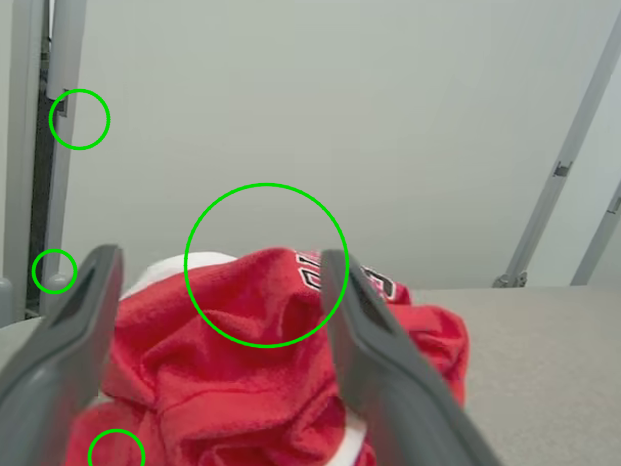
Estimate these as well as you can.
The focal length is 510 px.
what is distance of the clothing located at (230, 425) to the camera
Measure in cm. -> 17.8
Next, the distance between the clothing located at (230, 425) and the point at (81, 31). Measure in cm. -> 52.7
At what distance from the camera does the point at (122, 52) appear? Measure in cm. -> 57.7
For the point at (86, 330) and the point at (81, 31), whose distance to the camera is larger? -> point at (81, 31)
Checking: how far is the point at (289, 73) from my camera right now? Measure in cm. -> 72.5
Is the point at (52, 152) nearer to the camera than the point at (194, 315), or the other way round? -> point at (194, 315)
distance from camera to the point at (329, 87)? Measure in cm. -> 77.6
